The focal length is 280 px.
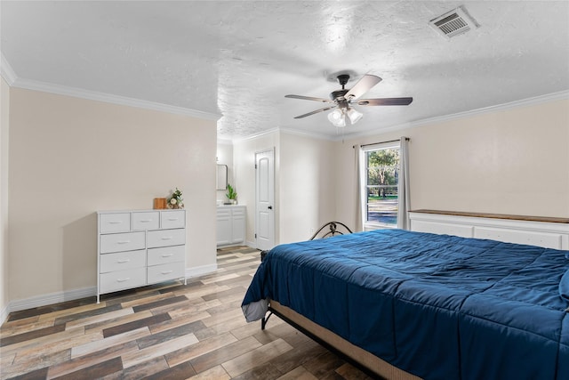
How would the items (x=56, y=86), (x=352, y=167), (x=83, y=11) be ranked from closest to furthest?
1. (x=83, y=11)
2. (x=56, y=86)
3. (x=352, y=167)

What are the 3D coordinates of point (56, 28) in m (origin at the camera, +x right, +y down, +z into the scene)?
(-1.67, -1.19, 2.04)

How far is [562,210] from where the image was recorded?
11.2 ft

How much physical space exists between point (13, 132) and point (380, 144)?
17.5 ft

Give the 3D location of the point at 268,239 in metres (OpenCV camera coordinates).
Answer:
(-0.33, 1.00, 5.58)

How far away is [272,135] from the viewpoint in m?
5.48

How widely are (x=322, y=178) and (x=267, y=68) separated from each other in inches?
142

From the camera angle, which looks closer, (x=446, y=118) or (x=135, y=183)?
(x=135, y=183)

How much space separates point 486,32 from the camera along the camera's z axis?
209 centimetres

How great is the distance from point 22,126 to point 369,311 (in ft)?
12.8

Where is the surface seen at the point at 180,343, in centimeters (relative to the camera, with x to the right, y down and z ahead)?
(-88, 130, 236)

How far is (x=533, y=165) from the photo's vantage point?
3611mm

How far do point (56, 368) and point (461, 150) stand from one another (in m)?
5.30

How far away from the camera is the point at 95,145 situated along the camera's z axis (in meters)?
3.43

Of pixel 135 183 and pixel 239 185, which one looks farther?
pixel 239 185

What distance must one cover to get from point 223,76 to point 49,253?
2.81m

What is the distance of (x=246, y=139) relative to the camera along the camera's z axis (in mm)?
6238

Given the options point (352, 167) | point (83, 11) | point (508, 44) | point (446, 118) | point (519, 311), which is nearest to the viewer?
point (519, 311)

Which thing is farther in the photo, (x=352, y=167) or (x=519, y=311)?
(x=352, y=167)

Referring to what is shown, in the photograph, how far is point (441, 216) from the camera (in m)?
4.16

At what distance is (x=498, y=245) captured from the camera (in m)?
2.51

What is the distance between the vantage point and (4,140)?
2812 millimetres

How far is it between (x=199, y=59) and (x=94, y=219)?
2379 millimetres
